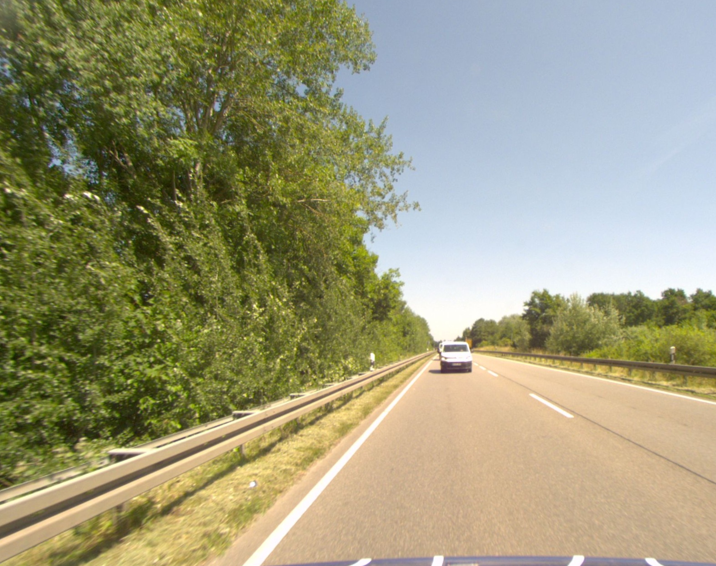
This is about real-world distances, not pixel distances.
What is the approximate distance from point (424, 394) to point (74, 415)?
9.51 m

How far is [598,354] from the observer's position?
30.8 m

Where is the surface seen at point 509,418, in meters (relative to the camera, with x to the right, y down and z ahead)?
(3.39, 2.96, 8.43)

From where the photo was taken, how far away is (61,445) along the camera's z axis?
6.34 meters

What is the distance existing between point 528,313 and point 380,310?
83.7 ft

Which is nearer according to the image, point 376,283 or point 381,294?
point 381,294

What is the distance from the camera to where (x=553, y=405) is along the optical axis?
9.74m

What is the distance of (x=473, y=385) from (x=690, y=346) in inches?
392

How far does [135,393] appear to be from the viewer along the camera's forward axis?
6.99m

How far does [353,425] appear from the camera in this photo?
851 centimetres

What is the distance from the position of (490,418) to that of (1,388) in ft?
25.8

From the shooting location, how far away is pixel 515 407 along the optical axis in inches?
383

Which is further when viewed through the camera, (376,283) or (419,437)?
(376,283)

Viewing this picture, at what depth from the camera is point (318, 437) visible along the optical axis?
7.26 meters

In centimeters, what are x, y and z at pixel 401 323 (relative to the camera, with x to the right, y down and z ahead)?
(686, 587, 6049)

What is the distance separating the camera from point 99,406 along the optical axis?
6885 mm

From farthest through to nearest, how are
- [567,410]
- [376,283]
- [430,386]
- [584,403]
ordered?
[376,283], [430,386], [584,403], [567,410]

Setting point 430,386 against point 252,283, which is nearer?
point 252,283

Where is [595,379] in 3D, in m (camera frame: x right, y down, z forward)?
(10.36, 4.03, 16.00)

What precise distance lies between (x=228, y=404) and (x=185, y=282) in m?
2.68

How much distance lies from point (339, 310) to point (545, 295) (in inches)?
1450

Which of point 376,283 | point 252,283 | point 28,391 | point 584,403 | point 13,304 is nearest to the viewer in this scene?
point 28,391

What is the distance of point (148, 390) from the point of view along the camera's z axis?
7.21m
